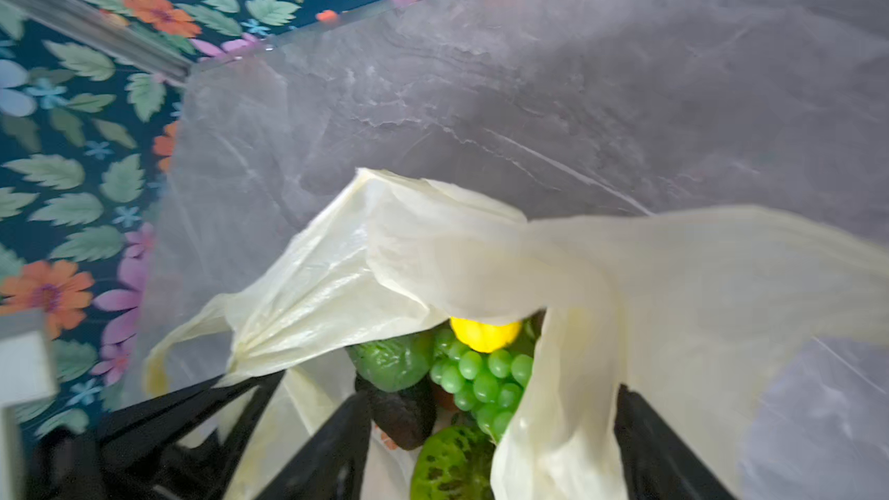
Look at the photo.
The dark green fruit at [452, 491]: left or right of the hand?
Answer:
Left
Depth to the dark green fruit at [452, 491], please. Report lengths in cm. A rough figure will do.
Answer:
Roughly 23 cm
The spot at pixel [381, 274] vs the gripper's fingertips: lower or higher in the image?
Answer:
Higher
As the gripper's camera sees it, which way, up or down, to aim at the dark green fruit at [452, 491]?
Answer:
Down
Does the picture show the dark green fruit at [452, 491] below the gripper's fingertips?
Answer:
Yes
